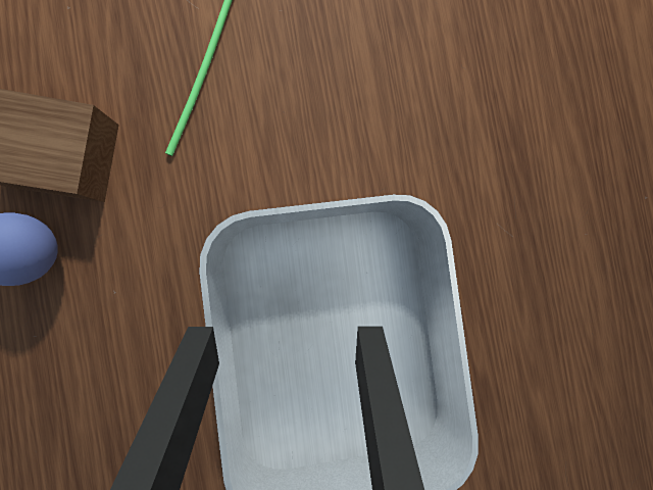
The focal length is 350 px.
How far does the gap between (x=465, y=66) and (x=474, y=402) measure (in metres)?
0.22

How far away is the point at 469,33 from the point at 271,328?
0.778 feet

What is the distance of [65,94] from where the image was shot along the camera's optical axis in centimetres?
21.4

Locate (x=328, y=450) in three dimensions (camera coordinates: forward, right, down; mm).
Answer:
(219, 1, 128)

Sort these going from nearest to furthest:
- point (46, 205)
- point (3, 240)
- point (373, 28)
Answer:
point (3, 240), point (46, 205), point (373, 28)

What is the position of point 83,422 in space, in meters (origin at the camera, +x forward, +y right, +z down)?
(0.208, -0.146, 0.106)

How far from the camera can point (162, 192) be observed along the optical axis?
0.22 metres

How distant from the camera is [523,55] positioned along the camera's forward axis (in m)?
0.24

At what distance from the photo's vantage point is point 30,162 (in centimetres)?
18.4

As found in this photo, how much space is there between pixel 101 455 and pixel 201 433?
0.195 feet

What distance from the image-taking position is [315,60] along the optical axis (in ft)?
0.76

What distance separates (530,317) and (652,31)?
223mm

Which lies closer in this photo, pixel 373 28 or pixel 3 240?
pixel 3 240

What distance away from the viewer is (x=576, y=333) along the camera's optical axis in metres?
0.24

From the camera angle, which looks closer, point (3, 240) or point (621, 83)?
point (3, 240)

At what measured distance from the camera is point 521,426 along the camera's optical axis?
9.24 inches

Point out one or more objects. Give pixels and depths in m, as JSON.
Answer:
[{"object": "ball", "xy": [8, 249], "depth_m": 0.173}, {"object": "block", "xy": [42, 144], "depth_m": 0.185}, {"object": "tray", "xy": [307, 338], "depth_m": 0.220}]

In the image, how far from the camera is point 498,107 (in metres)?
0.24
